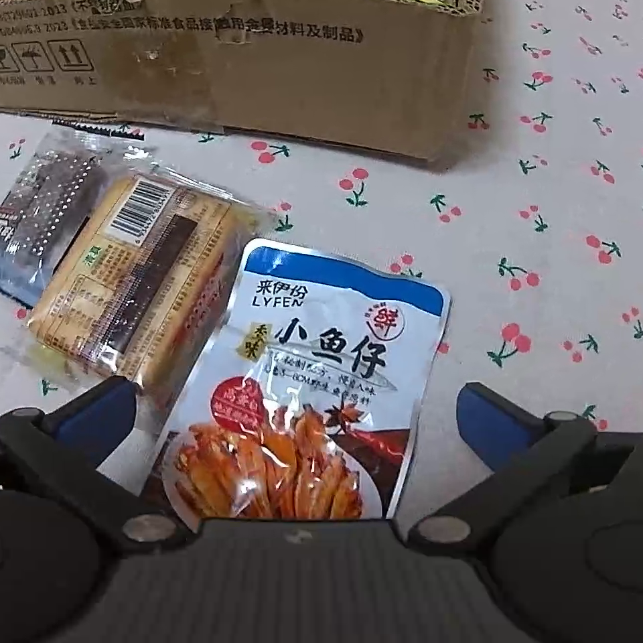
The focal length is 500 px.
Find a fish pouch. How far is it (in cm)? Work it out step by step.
Position in the image: (295, 412)
Endpoints: (193, 371), (414, 436)
Size in the image = sqrt((414 - 193)**2 + (436 - 371)**2) = 230 px
Real size ~ 7.4 cm
Distance = focal length * real size / size in the image = 500 * 7.4 / 230 = 16.1 cm
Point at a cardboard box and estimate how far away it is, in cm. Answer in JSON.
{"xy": [198, 52], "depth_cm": 17.1}
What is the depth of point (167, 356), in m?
0.151
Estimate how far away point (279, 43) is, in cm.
15.9
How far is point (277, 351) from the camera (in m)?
0.160
